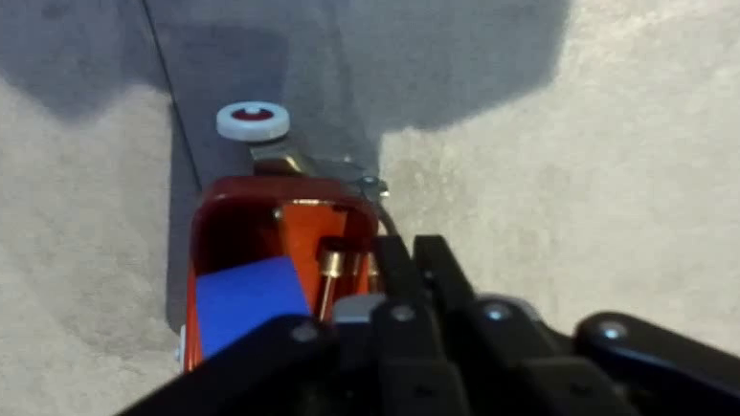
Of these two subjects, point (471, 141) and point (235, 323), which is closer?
point (235, 323)

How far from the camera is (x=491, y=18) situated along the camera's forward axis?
0.197m

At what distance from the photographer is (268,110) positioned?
204 mm

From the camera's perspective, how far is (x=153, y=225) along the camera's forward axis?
235 mm

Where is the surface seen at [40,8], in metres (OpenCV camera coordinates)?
(-0.098, -0.060, 0.199)

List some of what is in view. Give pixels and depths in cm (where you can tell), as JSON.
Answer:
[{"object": "blue band", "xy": [252, 296]}, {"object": "red wagon", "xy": [289, 188], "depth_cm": 17.5}]

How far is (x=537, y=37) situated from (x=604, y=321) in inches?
3.84

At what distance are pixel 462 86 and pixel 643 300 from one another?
9.6cm

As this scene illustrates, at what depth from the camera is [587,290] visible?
240 millimetres

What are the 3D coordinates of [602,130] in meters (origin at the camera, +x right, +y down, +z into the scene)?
(0.066, -0.022, 0.212)

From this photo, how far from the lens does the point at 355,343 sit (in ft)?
0.420

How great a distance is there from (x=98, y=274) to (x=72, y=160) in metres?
0.046

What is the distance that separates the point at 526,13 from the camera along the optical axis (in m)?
0.196

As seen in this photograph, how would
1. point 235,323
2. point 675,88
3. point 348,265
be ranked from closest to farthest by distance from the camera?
point 235,323 → point 348,265 → point 675,88

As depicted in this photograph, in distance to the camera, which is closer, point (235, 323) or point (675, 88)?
point (235, 323)

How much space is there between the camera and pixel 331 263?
7.10 inches

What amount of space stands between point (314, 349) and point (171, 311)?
152 mm

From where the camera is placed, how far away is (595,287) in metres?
0.239
